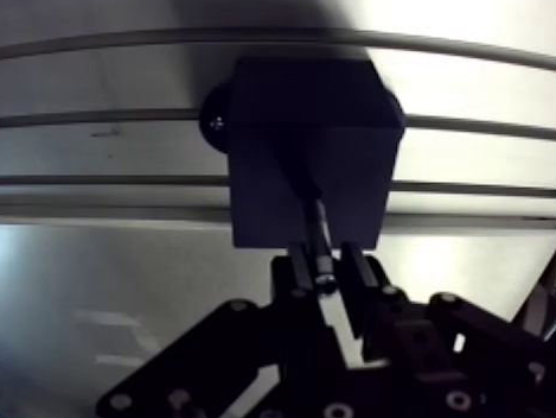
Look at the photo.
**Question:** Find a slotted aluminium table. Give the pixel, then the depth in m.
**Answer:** (40, 285), 0.36 m

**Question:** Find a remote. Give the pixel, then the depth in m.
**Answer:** No remote in this image

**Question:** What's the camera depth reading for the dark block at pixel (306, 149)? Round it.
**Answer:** About 0.19 m

